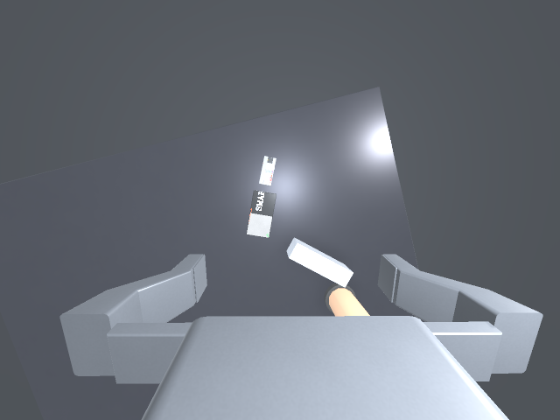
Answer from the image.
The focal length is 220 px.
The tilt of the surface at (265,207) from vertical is 90 degrees.
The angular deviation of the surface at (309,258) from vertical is 90 degrees.
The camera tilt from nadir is 5 degrees.
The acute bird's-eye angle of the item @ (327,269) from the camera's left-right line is 29 degrees.
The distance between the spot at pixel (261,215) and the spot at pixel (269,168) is 246 mm.
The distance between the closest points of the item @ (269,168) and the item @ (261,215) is 18 mm.
